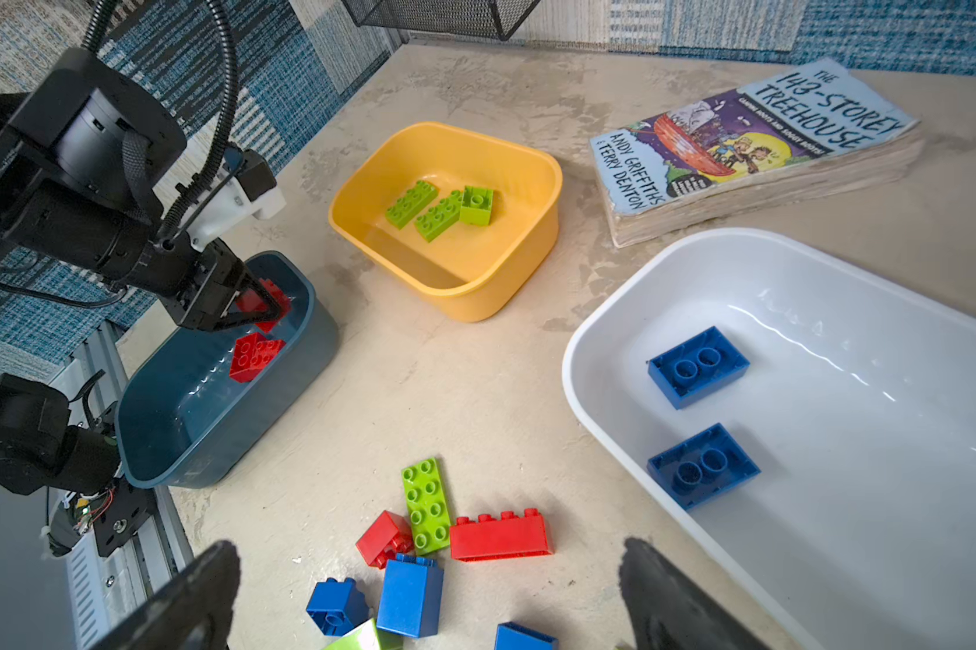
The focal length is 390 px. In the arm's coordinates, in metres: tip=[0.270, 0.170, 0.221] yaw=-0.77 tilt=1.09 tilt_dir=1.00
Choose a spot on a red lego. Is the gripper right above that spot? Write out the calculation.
Red lego: pixel (512, 537)
Where the gripper would land: (548, 610)
Offset right in the picture ≈ -0.014 m
Offset up in the picture ≈ 0.037 m
Picture right, in the arm's axes = (cos(yaw), sin(yaw)) = (cos(-0.77), sin(-0.77)) = (0.718, -0.696)
Picture up, in the arm's axes = (-sin(yaw), cos(yaw)) = (0.696, 0.718)
Move = offset right × picture right + offset up × picture up = -0.014 × (0.718, -0.696) + 0.037 × (0.696, 0.718) = (0.016, 0.036) m
New position = tip + move = (0.270, 0.170) + (0.016, 0.036) = (0.286, 0.206) m
Length of the move = √(0.016² + 0.036²) = 0.039 m
Lined up (within 0.02 m)? 0.039 ≥ 0.02, so no
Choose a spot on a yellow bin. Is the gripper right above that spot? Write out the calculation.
Yellow bin: pixel (457, 151)
Where the gripper would land: (548, 610)
Offset right in the picture ≈ -0.030 m
Offset up in the picture ≈ 0.415 m
Picture right, in the arm's axes = (cos(yaw), sin(yaw)) = (cos(-0.77), sin(-0.77)) = (0.718, -0.696)
Picture up, in the arm's axes = (-sin(yaw), cos(yaw)) = (0.696, 0.718)
Move = offset right × picture right + offset up × picture up = -0.030 × (0.718, -0.696) + 0.415 × (0.696, 0.718) = (0.267, 0.319) m
New position = tip + move = (0.270, 0.170) + (0.267, 0.319) = (0.537, 0.489) m
Length of the move = √(0.267² + 0.319²) = 0.416 m
Lined up (within 0.02 m)? 0.416 ≥ 0.02, so no
